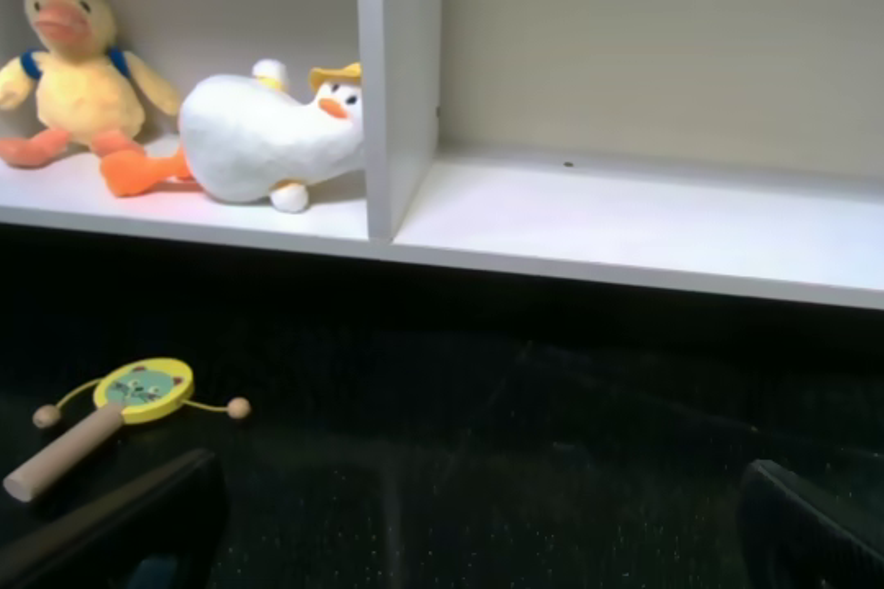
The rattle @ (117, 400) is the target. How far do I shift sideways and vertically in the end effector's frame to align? 20.8 cm left, 11.7 cm down.
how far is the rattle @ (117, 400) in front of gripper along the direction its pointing 15.9 cm.
